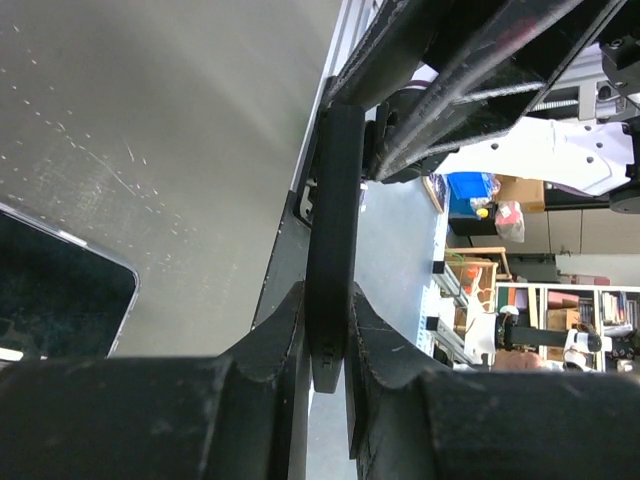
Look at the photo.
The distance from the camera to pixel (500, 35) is one hundred fifteen millimetres.
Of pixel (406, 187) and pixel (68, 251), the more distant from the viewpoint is pixel (406, 187).
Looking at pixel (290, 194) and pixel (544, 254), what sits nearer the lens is pixel (290, 194).
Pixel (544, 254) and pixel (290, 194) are four thousand six hundred eighty-two millimetres apart.
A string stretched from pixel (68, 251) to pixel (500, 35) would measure two hundred thirty-seven millimetres.
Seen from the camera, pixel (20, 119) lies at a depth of two hundred twelve millimetres.
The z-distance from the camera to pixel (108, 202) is two hundred fifty-three millimetres.
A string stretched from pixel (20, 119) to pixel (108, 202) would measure sixty-four millimetres.
